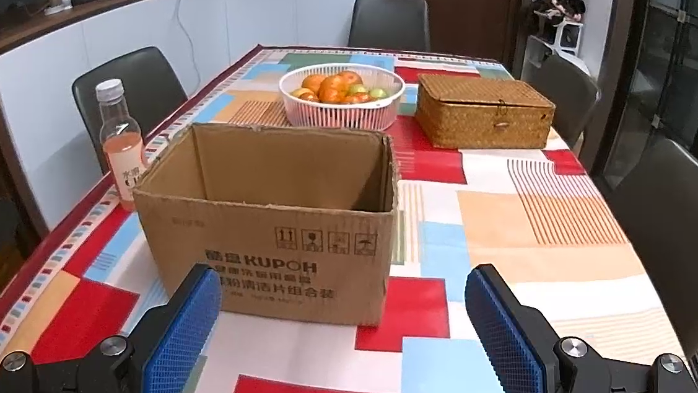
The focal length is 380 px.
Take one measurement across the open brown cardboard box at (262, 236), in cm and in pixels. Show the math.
Physical size ≈ 20.2 cm
Opposite edges: (257, 315), (271, 126)
Size in pixels = sqrt((271 - 257)^2 + (315 - 126)^2) = 190 px
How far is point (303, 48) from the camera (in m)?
1.31
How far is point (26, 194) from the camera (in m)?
0.86
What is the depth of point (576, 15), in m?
1.82
